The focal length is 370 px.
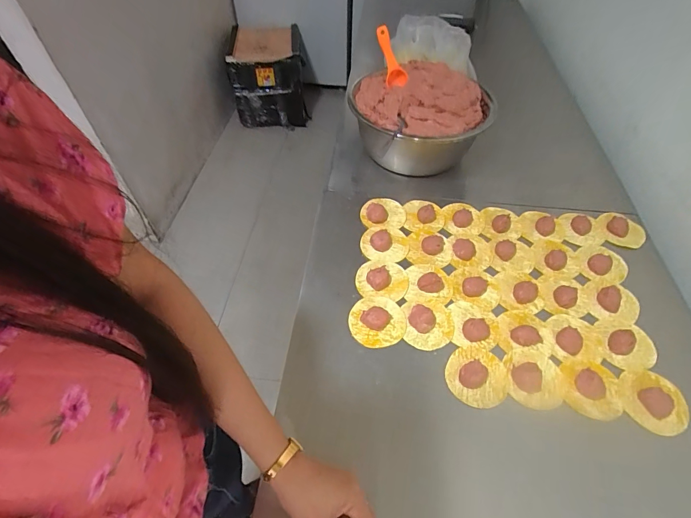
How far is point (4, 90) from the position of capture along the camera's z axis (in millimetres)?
187

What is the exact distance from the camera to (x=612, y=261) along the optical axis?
61.6 centimetres

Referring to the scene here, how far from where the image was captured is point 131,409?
0.20 m

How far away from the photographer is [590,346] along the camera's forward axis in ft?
1.73

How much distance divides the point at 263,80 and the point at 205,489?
2115mm

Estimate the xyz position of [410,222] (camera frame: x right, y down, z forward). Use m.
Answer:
(0.120, -0.068, 0.675)

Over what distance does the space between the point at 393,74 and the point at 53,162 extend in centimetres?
63.4

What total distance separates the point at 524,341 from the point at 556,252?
19.0cm

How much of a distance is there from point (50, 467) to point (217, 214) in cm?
219.4

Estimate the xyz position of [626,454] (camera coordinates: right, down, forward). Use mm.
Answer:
(349, 243, 457)

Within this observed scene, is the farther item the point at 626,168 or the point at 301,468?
the point at 626,168

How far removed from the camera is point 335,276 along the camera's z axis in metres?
0.60

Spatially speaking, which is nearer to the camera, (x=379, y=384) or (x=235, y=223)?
(x=379, y=384)

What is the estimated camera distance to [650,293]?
599 mm

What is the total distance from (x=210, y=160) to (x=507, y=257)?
203.3 centimetres

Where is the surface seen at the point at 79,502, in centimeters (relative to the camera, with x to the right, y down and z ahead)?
(-12.8, 11.7, 17.6)

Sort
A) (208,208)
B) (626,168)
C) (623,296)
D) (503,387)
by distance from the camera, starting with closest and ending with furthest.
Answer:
(503,387)
(623,296)
(626,168)
(208,208)

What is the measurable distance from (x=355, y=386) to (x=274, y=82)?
1.91 metres

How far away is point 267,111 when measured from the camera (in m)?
2.16

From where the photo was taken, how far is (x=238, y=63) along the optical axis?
2029mm

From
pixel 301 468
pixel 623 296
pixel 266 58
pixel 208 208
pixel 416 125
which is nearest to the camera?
pixel 301 468

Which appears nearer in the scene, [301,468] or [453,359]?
[301,468]

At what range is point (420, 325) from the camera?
535mm
